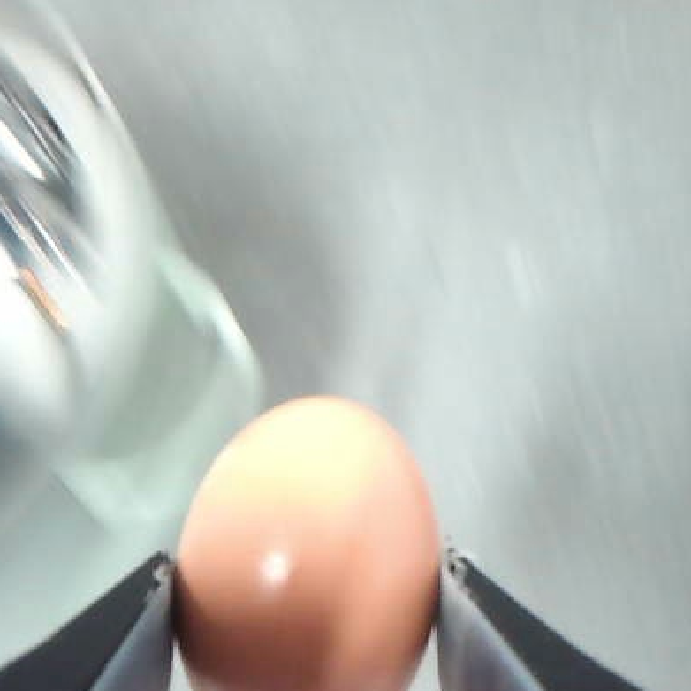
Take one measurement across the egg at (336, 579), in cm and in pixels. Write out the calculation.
Physical size ≈ 3.9 cm
Edge pixels: (175, 579), (437, 579)
Apparent size = 437 - 175 = 262 px
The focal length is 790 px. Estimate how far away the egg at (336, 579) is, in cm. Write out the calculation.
Depth = focal length · physical size / apparent size = 790 · 3.9 / 262 = 11.8 cm
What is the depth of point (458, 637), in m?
0.113
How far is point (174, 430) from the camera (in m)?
0.239
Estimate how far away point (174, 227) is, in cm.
38.8
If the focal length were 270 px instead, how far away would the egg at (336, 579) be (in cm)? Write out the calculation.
Depth = focal length · physical size / apparent size = 270 · 3.9 / 262 = 4.0 cm
